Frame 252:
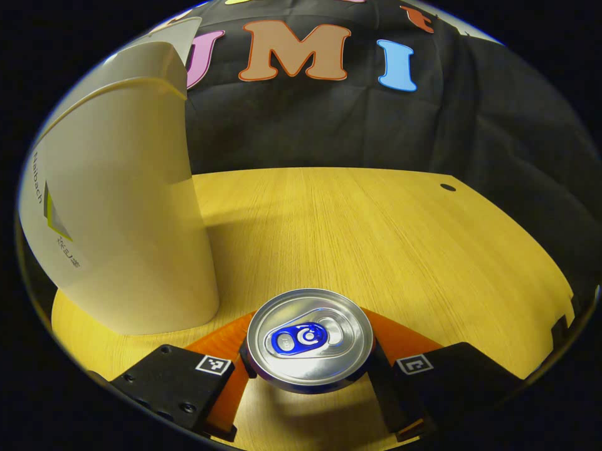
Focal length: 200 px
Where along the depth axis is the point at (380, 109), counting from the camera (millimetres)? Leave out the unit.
508
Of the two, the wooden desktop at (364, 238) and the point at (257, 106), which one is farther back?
point at (257, 106)
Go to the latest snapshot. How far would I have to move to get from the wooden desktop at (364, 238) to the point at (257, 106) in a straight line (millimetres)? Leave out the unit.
523
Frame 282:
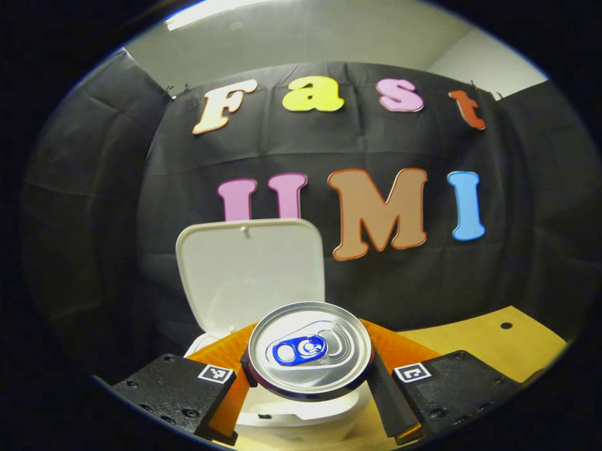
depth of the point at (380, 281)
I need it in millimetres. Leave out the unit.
591
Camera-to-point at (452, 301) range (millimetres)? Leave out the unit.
522
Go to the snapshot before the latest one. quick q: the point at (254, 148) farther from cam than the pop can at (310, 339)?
Yep.
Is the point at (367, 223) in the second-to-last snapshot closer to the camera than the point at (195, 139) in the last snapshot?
Yep.
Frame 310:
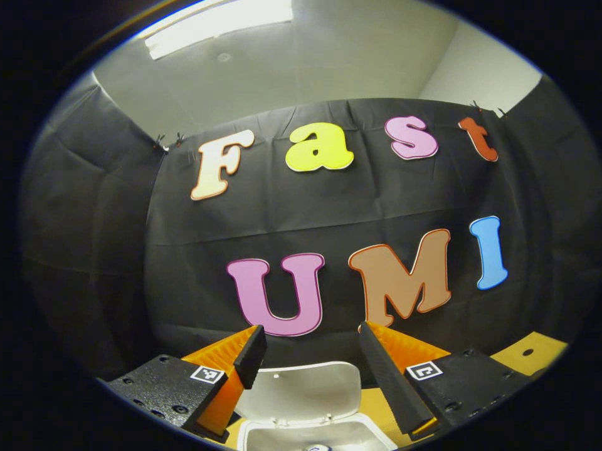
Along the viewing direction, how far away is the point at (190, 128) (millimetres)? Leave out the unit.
1571
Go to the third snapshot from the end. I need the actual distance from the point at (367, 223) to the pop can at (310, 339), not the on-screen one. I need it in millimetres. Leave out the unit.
272
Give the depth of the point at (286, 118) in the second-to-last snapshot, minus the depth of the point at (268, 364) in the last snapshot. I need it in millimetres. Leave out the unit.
111
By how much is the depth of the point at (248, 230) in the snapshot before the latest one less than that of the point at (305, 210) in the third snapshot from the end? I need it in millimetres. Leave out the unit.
138
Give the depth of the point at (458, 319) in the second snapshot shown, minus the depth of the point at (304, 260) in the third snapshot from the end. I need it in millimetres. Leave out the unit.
242
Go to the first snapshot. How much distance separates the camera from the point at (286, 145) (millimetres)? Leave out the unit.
590
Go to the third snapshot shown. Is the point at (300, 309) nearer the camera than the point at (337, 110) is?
Yep.
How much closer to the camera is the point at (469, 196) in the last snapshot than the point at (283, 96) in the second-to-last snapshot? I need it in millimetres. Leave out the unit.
152
